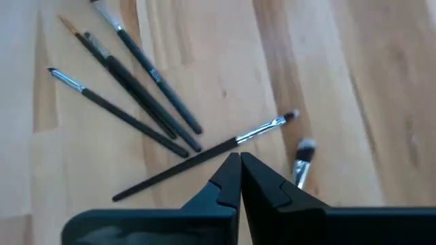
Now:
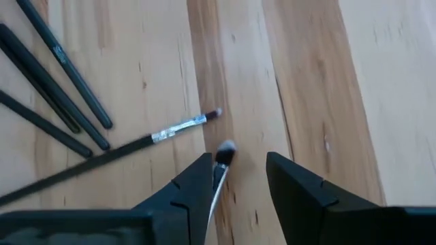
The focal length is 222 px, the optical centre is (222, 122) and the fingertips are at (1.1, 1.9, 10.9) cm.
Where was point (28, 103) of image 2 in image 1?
[134, 116]
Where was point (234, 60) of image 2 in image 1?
[305, 61]
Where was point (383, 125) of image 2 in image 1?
out of view
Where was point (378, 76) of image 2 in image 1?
out of view
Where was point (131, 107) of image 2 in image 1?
[215, 114]
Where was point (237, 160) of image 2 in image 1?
[317, 157]
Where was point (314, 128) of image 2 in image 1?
[396, 123]
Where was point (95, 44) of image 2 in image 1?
[179, 62]
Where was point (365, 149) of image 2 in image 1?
out of view
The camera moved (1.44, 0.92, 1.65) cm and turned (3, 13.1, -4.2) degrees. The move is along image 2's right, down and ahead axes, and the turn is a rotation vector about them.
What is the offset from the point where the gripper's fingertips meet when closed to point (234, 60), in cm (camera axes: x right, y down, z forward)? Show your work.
Match in image 1: (305, 61)
Lens distortion: small
Without the rotation = (305, 61) rotated by (-3, -13.1, 4.2) degrees = (254, 80)
Disparity in x = 254 - 234 = 20 px
Pixels from centre = 254 - 222 = 32 px
Depth = (focal length * move right - pixels from centre * move ahead) / disparity = (222 * 1.44 - 32 * 1.65) / 20 = (319.68 - 52.8) / 20 = 266.88 / 20 = 13.3 cm
Right of the camera = (x - centre x) * depth / focal length = (234 - 222) * 13.3 / 222 = 0.7 cm
Down from the camera = (y - centre y) * depth / focal length = (60 - 122) * 13.3 / 222 = -3.7 cm
Offset = (right, down, depth) - fingertips = (0.7, -3.7, 13.3) - (1.1, 1.9, 10.9) = (-0.4, -5.6, 2.4) cm
Would the fingertips close on that exact spot? no
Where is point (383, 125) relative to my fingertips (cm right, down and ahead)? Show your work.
Match in image 1: out of view, so can't triangulate
Estimated depth: about 11.6 cm
Right of the camera = (x - centre x) * depth / focal length = (383 - 222) * 11.6 / 222 = 8.4 cm
Down from the camera = (y - centre y) * depth / focal length = (125 - 122) * 11.6 / 222 = 0.2 cm
Offset = (right, down, depth) - fingertips = (8.4, 0.2, 11.6) - (1.1, 1.9, 10.9) = (7.3, -1.7, 0.7) cm
Would the fingertips close on that exact spot? no
